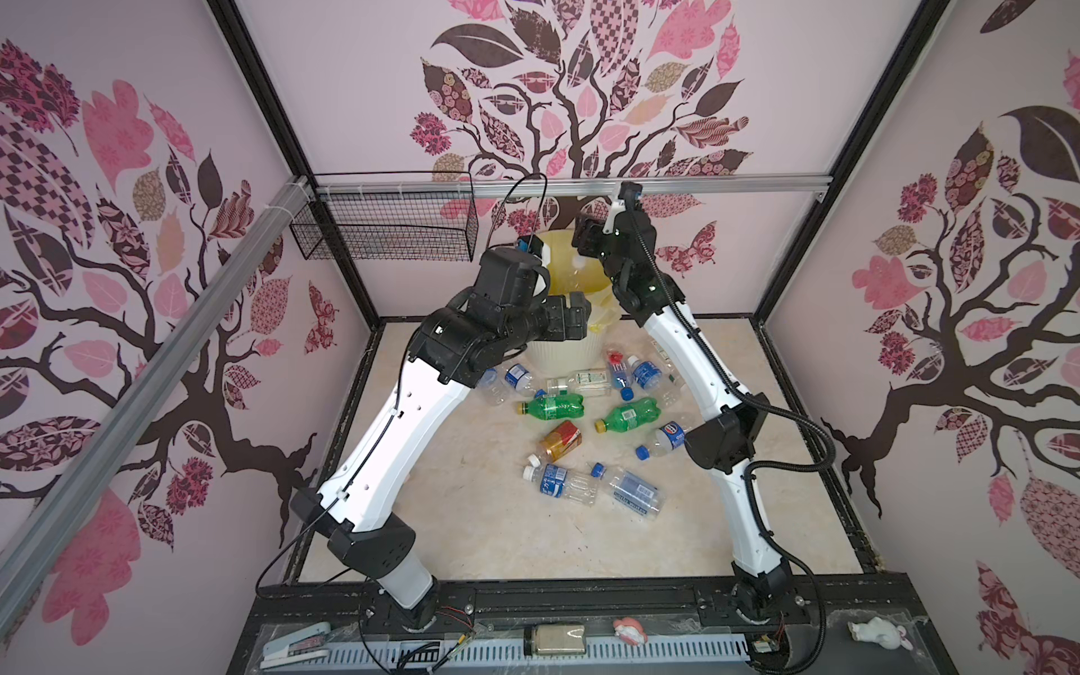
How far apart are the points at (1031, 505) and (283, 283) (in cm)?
132.8
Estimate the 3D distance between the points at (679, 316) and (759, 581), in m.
0.438
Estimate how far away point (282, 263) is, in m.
0.849
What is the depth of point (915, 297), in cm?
75.5
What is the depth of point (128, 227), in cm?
54.3
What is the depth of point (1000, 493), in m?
0.621
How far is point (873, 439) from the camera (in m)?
0.872
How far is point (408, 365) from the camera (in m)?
0.432
